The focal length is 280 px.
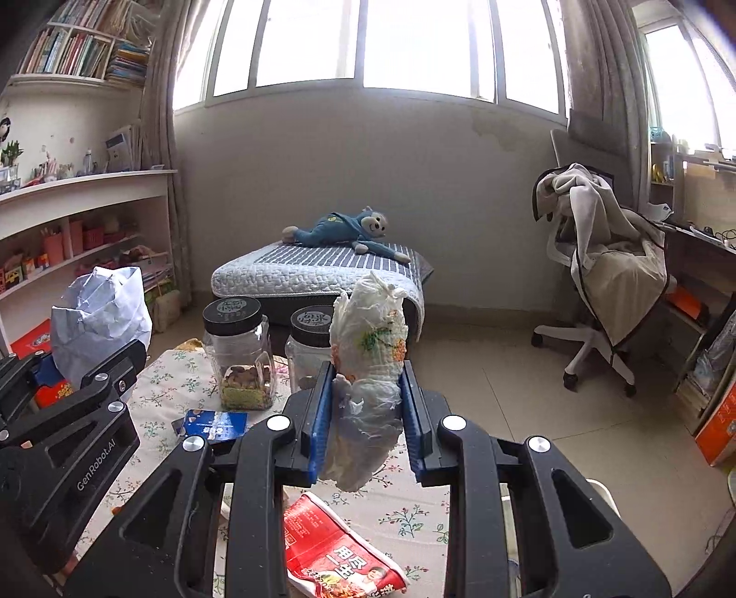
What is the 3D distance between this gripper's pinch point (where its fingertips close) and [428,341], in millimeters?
1074

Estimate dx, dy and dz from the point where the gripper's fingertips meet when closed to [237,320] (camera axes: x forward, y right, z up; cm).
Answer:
(22.4, -17.7, 1.0)

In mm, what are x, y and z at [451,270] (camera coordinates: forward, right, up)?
(1245, 375, 136)

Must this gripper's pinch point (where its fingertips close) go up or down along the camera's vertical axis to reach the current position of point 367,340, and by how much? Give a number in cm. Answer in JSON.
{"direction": "up", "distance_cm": 2.2}

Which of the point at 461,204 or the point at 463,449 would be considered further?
the point at 461,204

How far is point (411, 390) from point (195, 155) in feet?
4.921

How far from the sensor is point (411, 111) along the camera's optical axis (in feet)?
3.268

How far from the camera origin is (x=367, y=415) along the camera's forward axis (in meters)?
0.097

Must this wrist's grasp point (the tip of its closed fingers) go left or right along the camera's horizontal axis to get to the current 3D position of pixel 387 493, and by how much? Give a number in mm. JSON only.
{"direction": "right", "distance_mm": 22}

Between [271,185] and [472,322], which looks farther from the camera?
[472,322]

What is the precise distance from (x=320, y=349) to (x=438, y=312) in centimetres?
103.8

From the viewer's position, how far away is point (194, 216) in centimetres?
118.7

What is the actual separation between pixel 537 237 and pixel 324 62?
50.88 inches

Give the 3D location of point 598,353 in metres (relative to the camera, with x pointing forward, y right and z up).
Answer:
(1.017, 1.104, -0.253)

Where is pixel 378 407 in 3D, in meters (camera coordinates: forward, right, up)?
(0.098, 0.004, -0.038)

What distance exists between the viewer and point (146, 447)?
0.286 metres

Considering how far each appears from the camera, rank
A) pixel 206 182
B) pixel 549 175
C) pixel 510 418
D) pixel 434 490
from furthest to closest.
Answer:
pixel 206 182 > pixel 549 175 > pixel 510 418 > pixel 434 490

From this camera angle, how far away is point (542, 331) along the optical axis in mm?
1113

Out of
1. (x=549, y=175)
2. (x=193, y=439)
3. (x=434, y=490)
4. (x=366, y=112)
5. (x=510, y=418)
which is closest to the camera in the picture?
(x=193, y=439)

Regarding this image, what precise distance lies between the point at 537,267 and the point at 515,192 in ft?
1.235

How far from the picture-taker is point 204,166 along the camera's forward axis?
1095 millimetres

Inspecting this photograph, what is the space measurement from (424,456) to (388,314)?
5.5 centimetres

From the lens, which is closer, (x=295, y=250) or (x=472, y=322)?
(x=295, y=250)

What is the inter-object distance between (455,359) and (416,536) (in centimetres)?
84.6

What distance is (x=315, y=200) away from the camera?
1.157 meters

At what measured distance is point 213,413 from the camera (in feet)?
1.045

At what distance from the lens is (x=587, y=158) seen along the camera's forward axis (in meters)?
0.858
